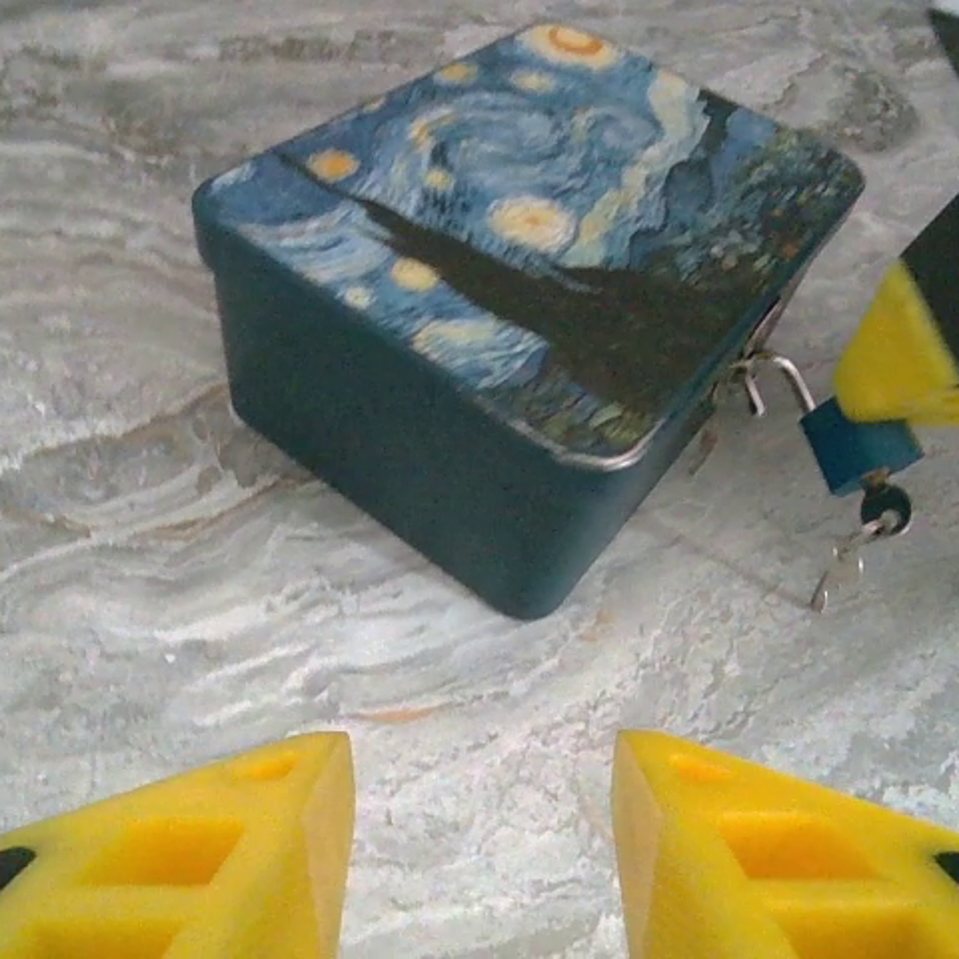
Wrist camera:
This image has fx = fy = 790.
What distance along the pointing axis separates the jaws from the box at <494, 280>? Tell me briefly. Around 11.3 centimetres to go.
Camera view: the tiny blue padlock at <854, 450> left or right of the gripper? Tell me briefly. Right!
What move in the plane perpendicular to the gripper's axis makes the tool tip face the box at <494, 280> head-on? Reply in plain English. 0.5 centimetres to the right and 3.4 centimetres up in the gripper frame.
Looking at this photo, what's the depth of the tiny blue padlock at <854, 450>? Tell me briefly. Looks like 20.0 centimetres.
